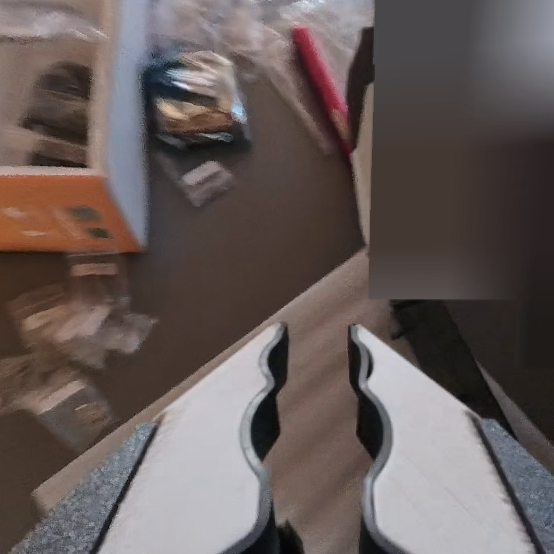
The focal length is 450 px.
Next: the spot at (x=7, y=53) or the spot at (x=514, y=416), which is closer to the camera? spot at (x=514, y=416)
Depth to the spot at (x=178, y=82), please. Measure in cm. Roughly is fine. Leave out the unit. 43
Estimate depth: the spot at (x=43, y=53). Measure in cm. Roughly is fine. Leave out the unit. 44
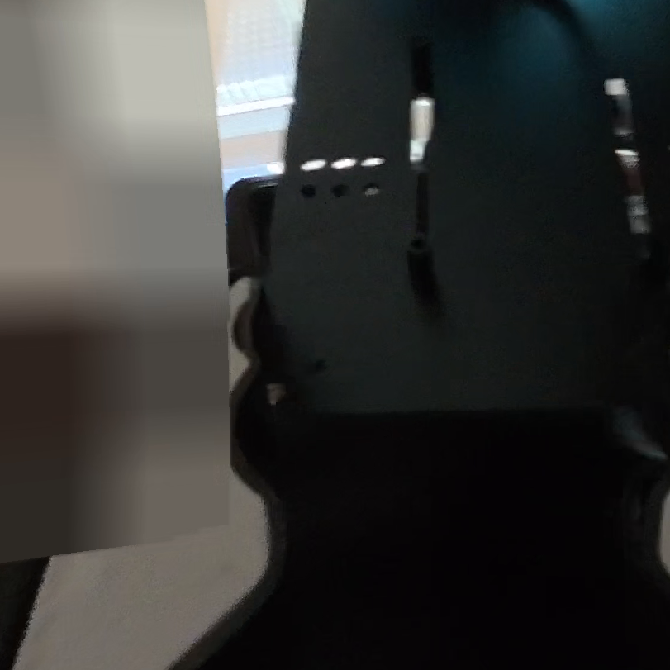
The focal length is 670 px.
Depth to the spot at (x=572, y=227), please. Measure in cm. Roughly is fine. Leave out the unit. 16
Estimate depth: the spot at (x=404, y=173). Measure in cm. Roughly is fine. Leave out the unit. 18
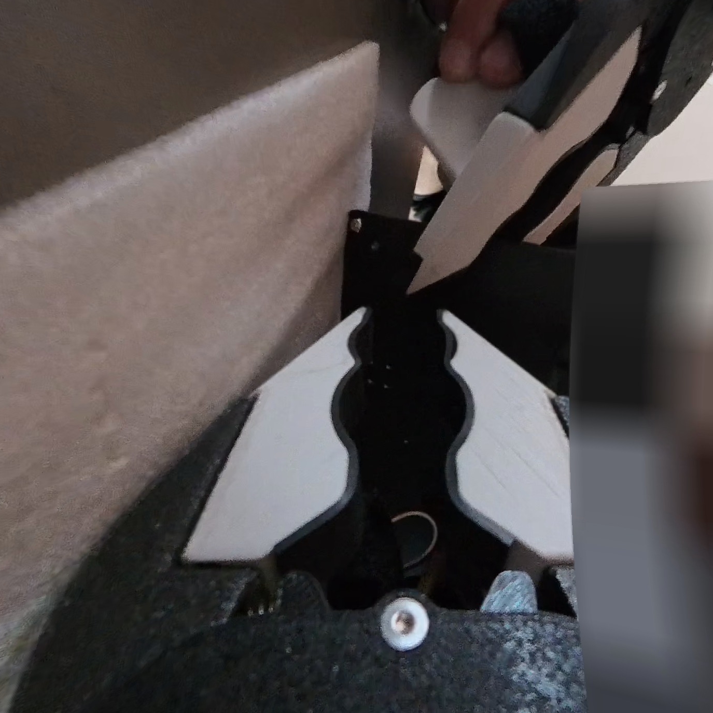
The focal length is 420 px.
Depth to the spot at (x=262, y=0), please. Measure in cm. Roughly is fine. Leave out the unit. 8
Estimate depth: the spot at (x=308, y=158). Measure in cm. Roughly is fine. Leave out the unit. 12
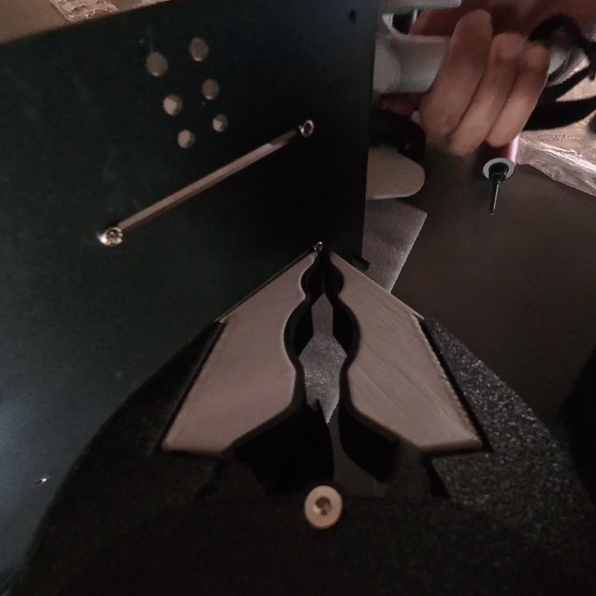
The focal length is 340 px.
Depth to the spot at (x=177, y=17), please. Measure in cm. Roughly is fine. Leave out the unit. 7
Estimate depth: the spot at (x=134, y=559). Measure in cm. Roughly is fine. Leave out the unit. 5
